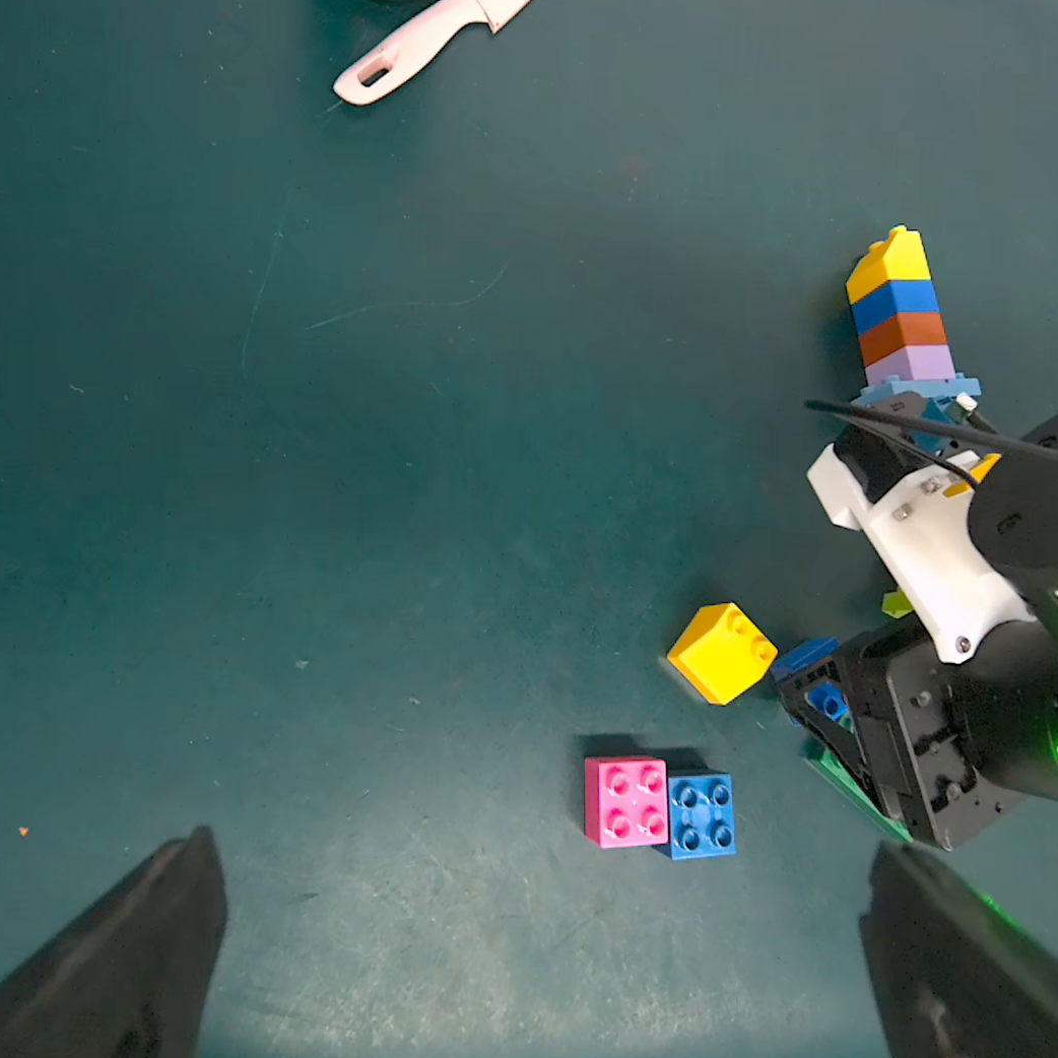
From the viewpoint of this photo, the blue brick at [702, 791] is 0.310 metres away.
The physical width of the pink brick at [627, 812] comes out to 0.036 metres.
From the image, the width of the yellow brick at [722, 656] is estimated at 0.038 metres.
